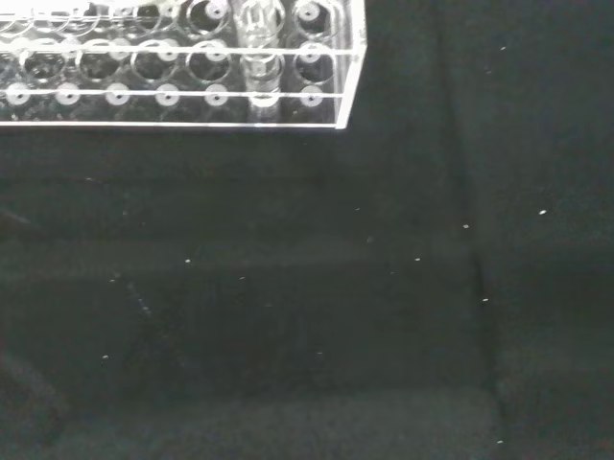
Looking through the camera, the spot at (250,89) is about 27.8 cm away.
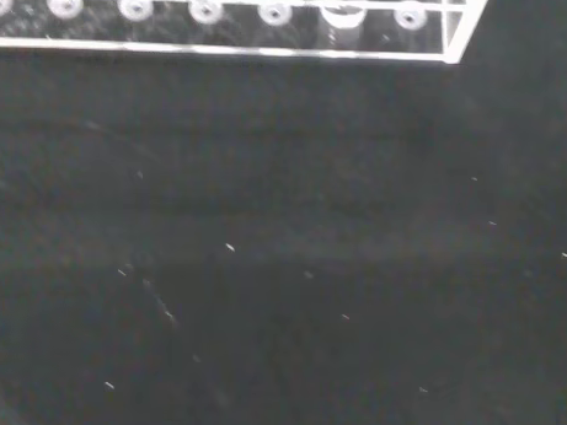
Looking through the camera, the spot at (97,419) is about 22.7 cm away.
